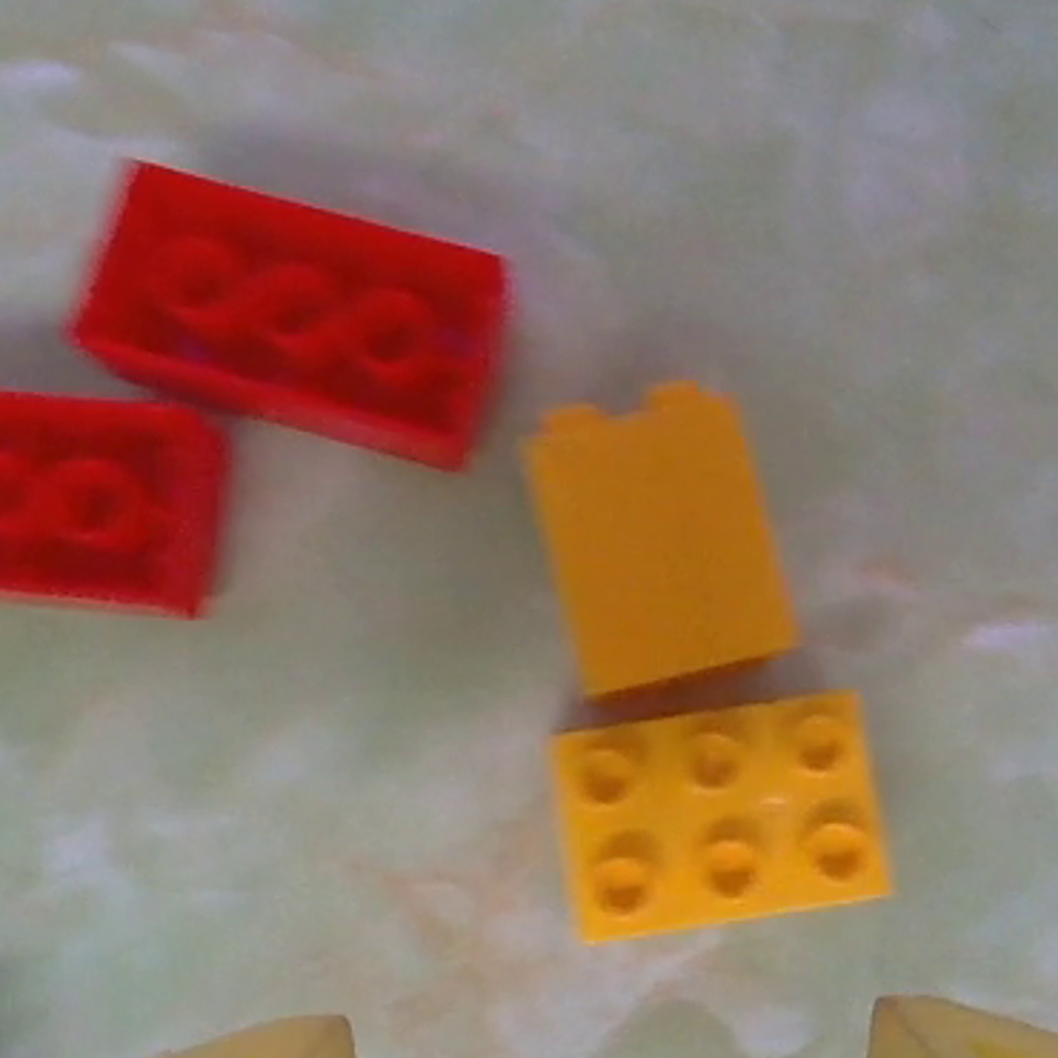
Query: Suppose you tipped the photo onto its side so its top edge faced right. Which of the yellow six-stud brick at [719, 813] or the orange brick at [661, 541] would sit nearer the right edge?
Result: The orange brick.
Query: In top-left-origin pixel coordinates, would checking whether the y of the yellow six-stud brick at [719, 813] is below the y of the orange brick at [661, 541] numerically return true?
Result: No.
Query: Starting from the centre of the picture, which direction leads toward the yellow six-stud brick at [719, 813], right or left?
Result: Right.
